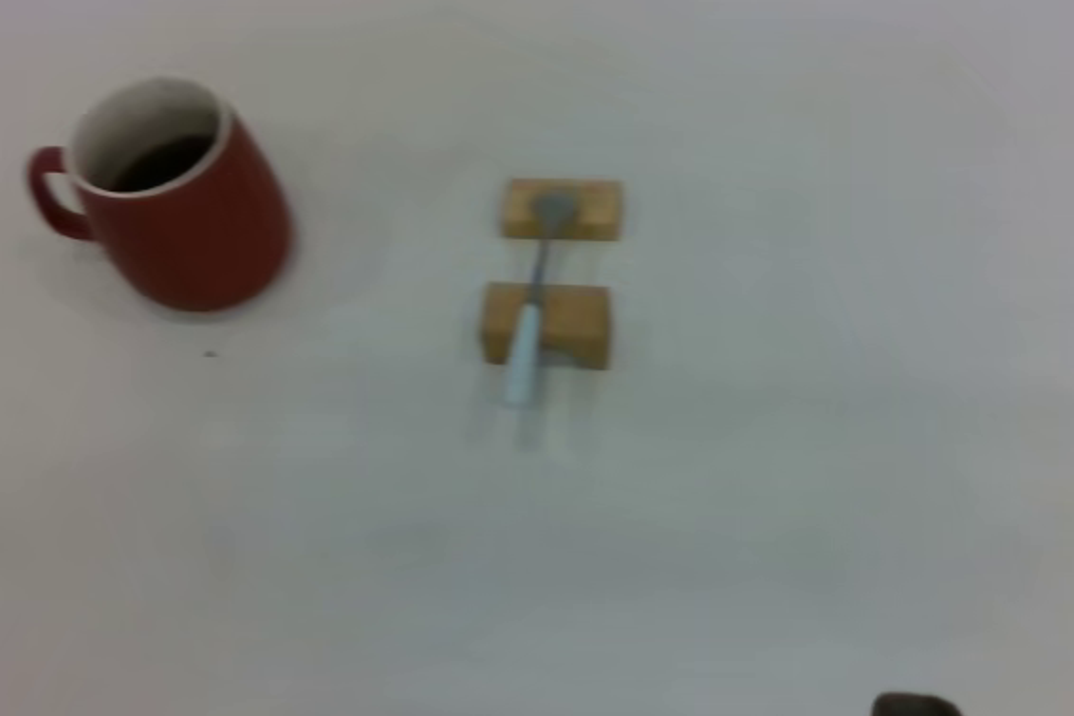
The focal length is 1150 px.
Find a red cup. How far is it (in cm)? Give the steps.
Pixel: (200, 238)
Edges: (107, 252), (252, 142)
Size in the image = sqrt((252 - 107)**2 + (252 - 142)**2) = 182 px
Actual size ~ 8.6 cm
Depth = focal length * actual size / size in the image = 1150 * 8.6 / 182 = 54.3 cm
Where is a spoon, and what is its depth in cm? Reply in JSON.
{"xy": [555, 206], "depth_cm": 58.5}
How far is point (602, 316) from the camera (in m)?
0.53
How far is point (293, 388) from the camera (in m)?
0.56
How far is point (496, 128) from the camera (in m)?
0.64
